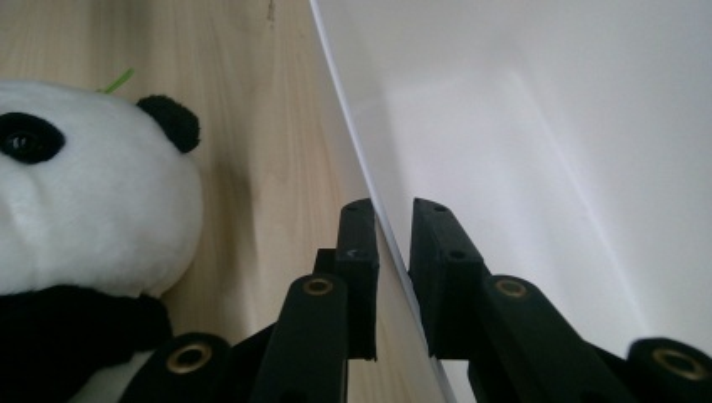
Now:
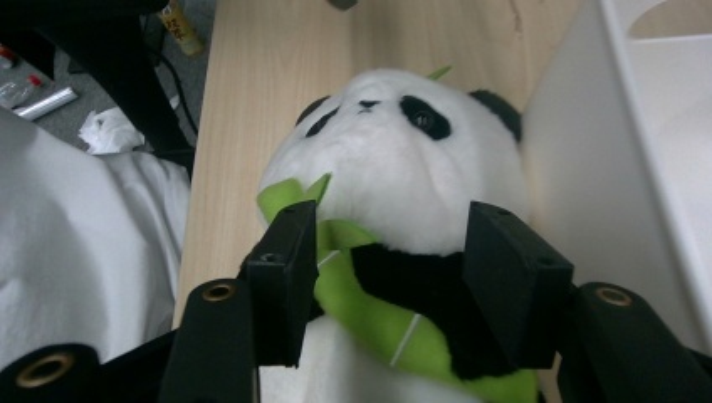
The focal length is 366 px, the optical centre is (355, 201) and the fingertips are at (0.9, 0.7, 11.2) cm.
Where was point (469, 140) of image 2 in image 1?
[74, 161]
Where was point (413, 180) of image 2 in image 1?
out of view
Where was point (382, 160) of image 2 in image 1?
out of view
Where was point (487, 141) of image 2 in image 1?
[106, 160]
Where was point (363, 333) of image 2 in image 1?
out of view
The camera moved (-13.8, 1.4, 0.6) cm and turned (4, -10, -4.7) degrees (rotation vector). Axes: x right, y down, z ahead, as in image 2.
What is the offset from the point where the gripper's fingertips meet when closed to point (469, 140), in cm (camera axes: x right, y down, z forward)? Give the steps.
Match in image 1: (74, 161)
Lens distortion: small
Corrected for the turn = (74, 161) rotated by (-4, 10, 4.7) degrees = (168, 172)
Parallax in x = 168 - 469 = -301 px
Pixels from centre = 168 - 355 = -187 px
Depth = (focal length * move right - pixels from centre * move ahead) / parallax = (366 * (-13.8) - (-187) * 0.6) / (-301) = (-5050.8 - (-112.2)) / (-301) = -4938.6 / (-301) = 16.4 cm
Right of the camera = (x - centre x) * depth / focal length = (469 - 355) * 16.4 / 366 = 5.1 cm
Down from the camera = (y - centre y) * depth / focal length = (140 - 201) * 16.4 / 366 = -2.7 cm
Offset = (right, down, depth) - fingertips = (5.1, -2.7, 16.4) - (0.9, 0.7, 11.2) = (4.2, -3.4, 5.2) cm
Between the fingers? no
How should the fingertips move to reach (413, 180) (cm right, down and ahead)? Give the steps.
Match in image 1: out of view, so can't triangulate
Estimated depth ~ 14.5 cm
Right of the camera = (x - centre x) * depth / focal length = (413 - 355) * 14.5 / 366 = 2.3 cm
Down from the camera = (y - centre y) * depth / focal length = (180 - 201) * 14.5 / 366 = -0.8 cm
Offset = (right, down, depth) - fingertips = (2.3, -0.8, 14.5) - (0.9, 0.7, 11.2) = (1.4, -1.5, 3.3) cm
Between the fingers? no
